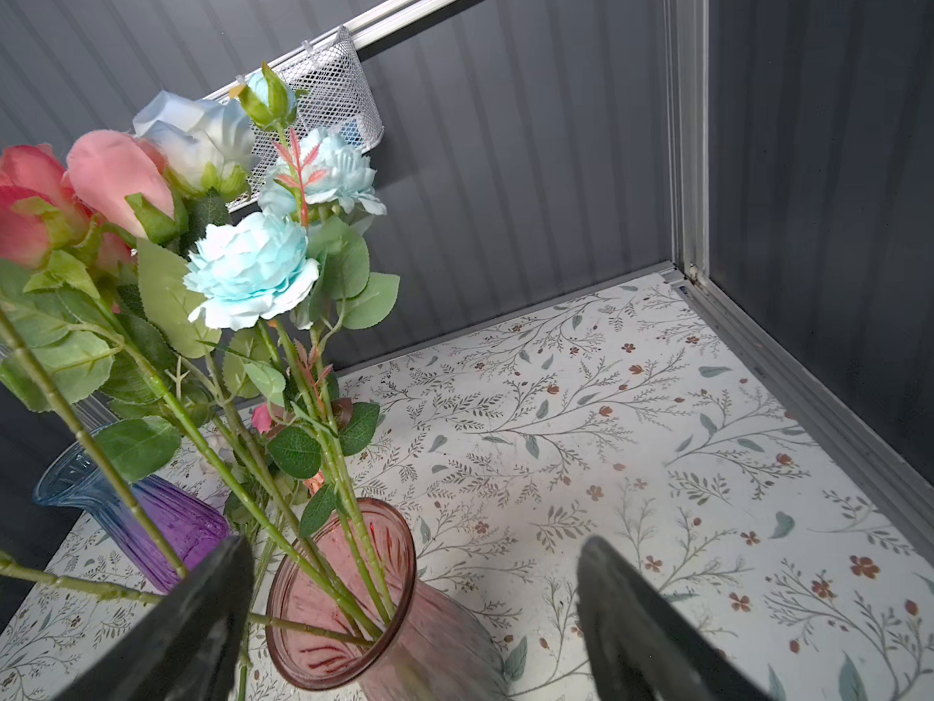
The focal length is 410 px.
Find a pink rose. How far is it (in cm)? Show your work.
Position in the image: (115, 165)
Edges: (104, 216), (145, 141)
Apparent span = √((145 - 104)² + (216 - 141)²) = 85 px
Real span ≈ 4.8 cm
Distance from the camera = focal length × real span / apparent span = 410 × 4.8 / 85 = 23.2 cm
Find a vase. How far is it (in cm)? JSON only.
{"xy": [433, 656], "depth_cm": 27.3}
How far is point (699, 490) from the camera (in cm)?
40.2
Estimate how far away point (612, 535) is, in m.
0.403
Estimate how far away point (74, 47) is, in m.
0.538
